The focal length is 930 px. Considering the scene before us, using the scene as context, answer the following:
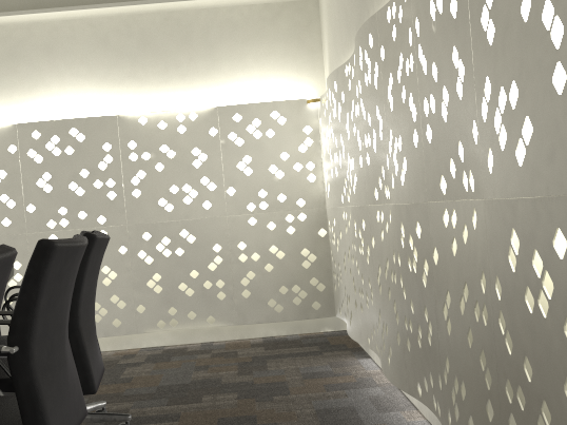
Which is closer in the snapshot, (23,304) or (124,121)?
(23,304)

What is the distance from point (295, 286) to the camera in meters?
5.71

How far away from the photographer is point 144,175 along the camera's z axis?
5.66m

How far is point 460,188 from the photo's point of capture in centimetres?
230

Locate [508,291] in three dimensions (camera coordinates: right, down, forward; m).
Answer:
(0.44, 0.16, 1.85)

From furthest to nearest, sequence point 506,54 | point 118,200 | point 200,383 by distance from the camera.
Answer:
point 118,200 → point 200,383 → point 506,54

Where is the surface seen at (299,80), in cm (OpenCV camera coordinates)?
(10, -80, 571)

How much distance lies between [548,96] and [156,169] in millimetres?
4166

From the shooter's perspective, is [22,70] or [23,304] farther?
[22,70]

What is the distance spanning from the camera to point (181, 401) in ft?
12.8

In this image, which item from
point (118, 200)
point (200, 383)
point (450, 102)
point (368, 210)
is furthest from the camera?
point (118, 200)

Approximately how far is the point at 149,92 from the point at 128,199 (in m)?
0.68

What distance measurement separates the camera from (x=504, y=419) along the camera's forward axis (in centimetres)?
199

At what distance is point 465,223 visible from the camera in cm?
226

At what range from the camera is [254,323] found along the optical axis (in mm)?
5540

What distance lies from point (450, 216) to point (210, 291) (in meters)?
3.29

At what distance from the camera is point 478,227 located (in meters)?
2.10

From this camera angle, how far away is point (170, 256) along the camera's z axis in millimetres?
5523

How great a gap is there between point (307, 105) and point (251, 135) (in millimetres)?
374

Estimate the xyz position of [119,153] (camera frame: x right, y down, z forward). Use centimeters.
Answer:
(-97, -35, 552)

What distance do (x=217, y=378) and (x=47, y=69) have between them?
2344 millimetres

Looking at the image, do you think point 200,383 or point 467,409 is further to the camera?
point 200,383

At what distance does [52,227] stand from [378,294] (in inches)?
104
